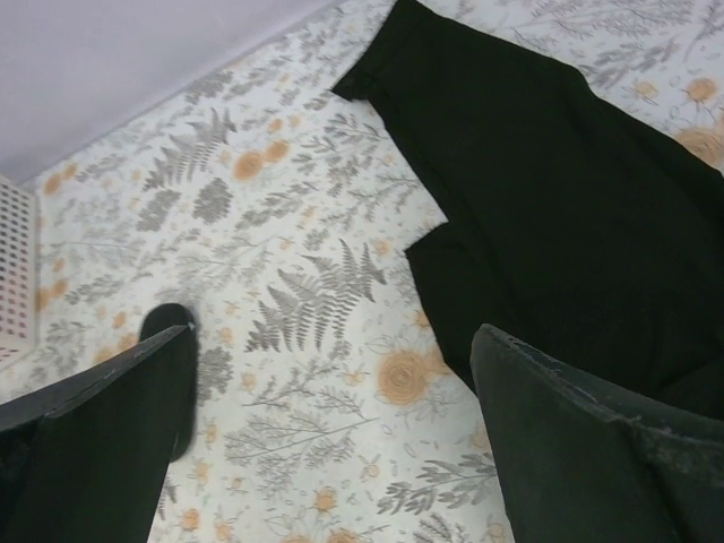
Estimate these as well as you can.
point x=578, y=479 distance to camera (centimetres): 8.8
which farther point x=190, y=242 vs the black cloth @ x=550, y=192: point x=190, y=242
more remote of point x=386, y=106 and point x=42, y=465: point x=386, y=106
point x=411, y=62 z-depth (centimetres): 49.7
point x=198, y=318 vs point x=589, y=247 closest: point x=589, y=247
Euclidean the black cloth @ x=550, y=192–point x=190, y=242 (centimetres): 38.8
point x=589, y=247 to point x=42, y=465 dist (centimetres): 35.2
